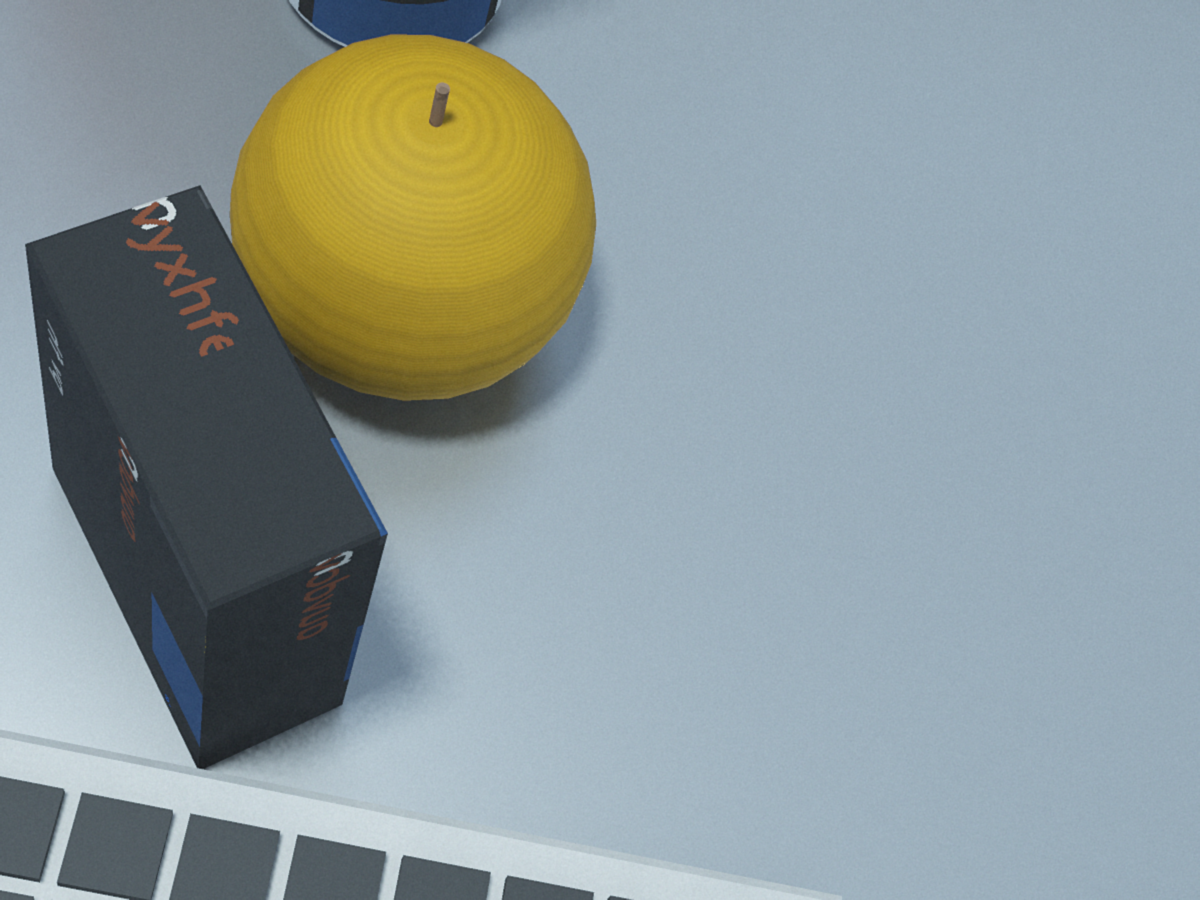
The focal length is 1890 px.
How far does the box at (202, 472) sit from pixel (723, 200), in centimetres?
18.2
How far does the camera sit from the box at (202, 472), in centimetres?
28.5
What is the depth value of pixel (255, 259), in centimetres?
35.3
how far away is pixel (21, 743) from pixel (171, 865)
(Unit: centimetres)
3.4
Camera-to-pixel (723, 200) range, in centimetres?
43.2
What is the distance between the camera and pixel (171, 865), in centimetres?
32.9
